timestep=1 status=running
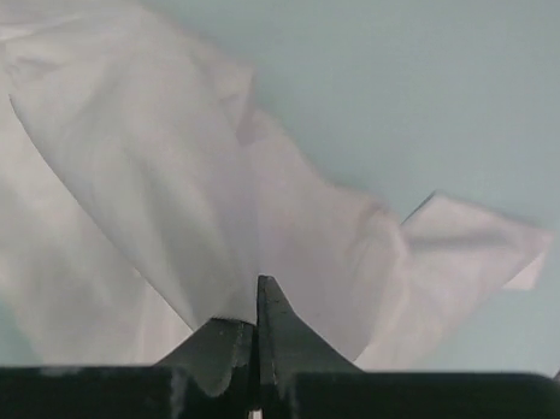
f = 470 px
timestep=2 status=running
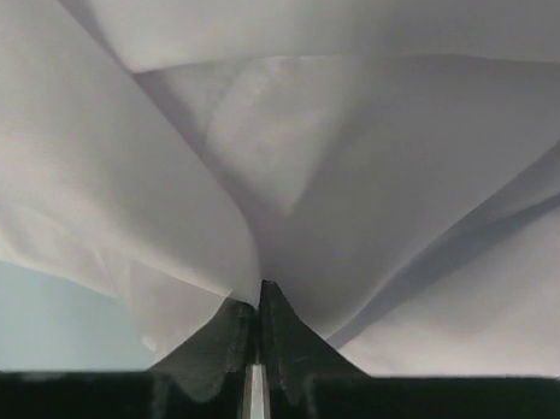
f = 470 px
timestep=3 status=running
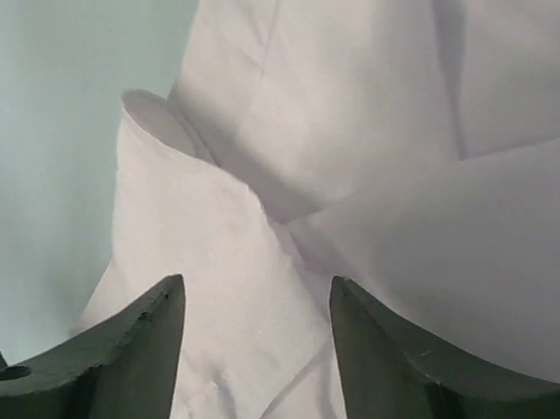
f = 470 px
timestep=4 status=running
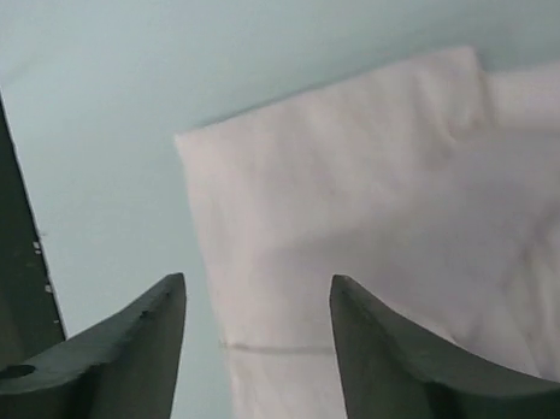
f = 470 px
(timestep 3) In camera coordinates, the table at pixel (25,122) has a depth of 436 mm.
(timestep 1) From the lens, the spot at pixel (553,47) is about 473 mm away.
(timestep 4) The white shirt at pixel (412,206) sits 255 mm from the camera.
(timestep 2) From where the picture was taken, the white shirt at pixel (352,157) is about 121 mm away.
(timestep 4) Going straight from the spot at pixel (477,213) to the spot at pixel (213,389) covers 179 mm.
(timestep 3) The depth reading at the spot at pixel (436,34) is 169 mm.
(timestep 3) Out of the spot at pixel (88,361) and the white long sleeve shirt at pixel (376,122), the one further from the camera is the white long sleeve shirt at pixel (376,122).
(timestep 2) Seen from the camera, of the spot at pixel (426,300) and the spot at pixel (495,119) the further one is the spot at pixel (426,300).
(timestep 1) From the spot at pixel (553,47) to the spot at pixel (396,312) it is 306 mm.
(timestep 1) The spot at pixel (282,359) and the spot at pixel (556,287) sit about 448 mm from each other.
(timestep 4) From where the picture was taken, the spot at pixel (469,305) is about 248 mm away.
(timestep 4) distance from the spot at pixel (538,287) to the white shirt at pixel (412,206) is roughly 75 mm
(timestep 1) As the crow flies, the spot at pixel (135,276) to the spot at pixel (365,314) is 189 mm.
